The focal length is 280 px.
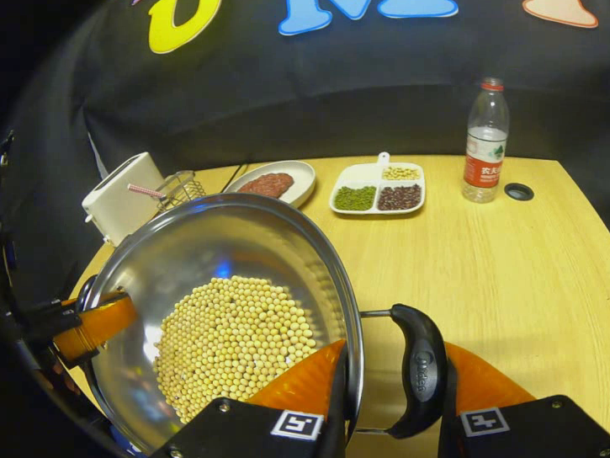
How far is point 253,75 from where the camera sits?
1.697 ft

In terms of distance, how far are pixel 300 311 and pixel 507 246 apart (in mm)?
287

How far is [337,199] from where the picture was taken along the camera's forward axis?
46.0 centimetres

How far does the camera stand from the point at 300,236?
0.175 metres

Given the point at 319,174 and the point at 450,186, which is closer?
the point at 450,186

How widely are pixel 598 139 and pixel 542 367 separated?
0.554 metres

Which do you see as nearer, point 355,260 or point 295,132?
point 355,260

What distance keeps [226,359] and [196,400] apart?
57mm

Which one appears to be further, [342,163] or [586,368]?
[342,163]

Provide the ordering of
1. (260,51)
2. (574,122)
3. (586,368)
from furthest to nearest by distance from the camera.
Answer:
(260,51) > (574,122) > (586,368)

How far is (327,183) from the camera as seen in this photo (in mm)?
537

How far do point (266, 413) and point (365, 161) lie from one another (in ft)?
1.868

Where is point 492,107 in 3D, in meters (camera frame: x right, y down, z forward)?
(0.236, -0.193, 0.264)

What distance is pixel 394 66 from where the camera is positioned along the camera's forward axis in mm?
407

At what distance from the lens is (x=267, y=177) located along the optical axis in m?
0.556

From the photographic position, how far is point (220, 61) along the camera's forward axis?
51.2 cm

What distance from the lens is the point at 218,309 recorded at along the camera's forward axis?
0.219m

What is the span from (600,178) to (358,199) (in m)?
0.589

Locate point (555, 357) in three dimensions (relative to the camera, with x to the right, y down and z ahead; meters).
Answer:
(0.231, 0.150, 0.150)

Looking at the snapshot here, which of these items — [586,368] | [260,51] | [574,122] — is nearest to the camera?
[586,368]

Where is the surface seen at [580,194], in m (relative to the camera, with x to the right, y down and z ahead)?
(0.485, -0.079, 0.294)

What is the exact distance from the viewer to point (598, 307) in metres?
0.156

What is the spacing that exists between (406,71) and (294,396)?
549mm
